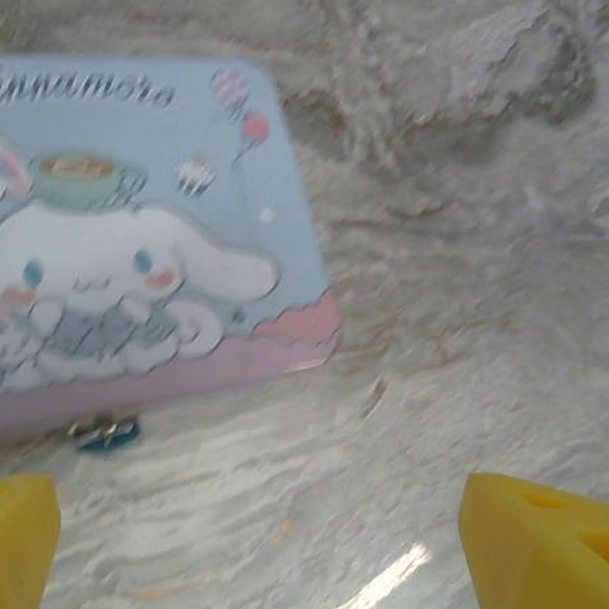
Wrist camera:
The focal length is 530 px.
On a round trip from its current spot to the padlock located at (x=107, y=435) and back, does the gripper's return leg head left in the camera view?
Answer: no
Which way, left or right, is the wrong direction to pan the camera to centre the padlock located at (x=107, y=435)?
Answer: right
